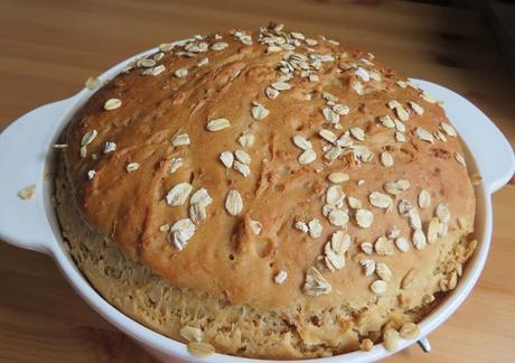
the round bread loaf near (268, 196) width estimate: 21 centimetres
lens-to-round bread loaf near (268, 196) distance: 45 centimetres
